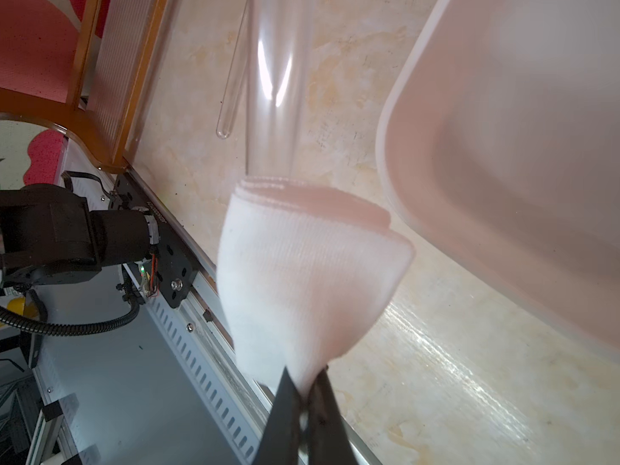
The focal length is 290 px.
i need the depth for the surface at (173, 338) Maybe 36.3 cm.
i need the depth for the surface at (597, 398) Maybe 16.6 cm.
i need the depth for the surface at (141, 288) Maybe 36.4 cm.
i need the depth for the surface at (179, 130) Maybe 33.4 cm.
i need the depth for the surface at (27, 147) Maybe 47.9 cm.
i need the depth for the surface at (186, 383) Maybe 35.4 cm.
